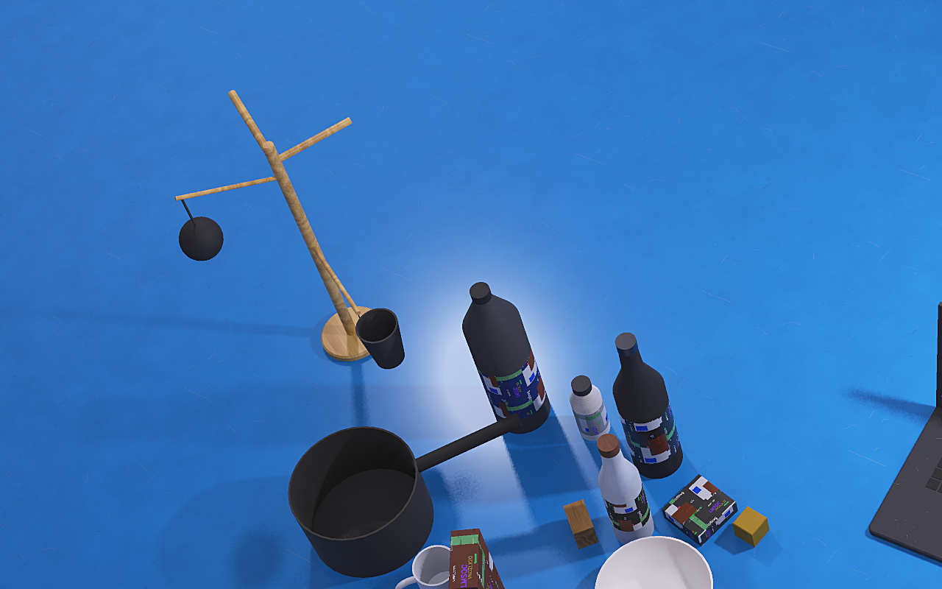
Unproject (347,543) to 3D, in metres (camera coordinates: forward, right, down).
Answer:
(2.941, -0.180, 0.364)

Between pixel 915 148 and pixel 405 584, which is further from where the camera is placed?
pixel 915 148

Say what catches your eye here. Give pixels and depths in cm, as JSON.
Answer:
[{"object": "ball", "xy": [201, 238], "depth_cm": 297.8}, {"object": "box", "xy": [700, 509], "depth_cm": 293.3}]

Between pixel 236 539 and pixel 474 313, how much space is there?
0.54 m

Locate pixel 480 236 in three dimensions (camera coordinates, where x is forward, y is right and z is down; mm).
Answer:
(3385, 17, -97)

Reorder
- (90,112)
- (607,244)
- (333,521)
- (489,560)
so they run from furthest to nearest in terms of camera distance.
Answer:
(90,112) > (607,244) > (333,521) > (489,560)

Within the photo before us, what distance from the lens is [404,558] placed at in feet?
9.88

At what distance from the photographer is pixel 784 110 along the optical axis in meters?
3.41

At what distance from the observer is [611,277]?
128.68 inches

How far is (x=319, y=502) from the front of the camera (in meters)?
3.12

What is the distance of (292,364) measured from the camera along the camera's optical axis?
330.7 cm

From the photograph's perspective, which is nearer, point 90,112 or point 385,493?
point 385,493

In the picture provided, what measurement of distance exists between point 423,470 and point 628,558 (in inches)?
13.08

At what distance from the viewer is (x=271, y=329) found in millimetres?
3364

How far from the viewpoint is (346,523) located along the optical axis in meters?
3.09

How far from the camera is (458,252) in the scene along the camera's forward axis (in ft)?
11.07

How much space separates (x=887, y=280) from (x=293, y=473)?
0.97 meters

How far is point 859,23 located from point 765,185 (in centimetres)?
38.9
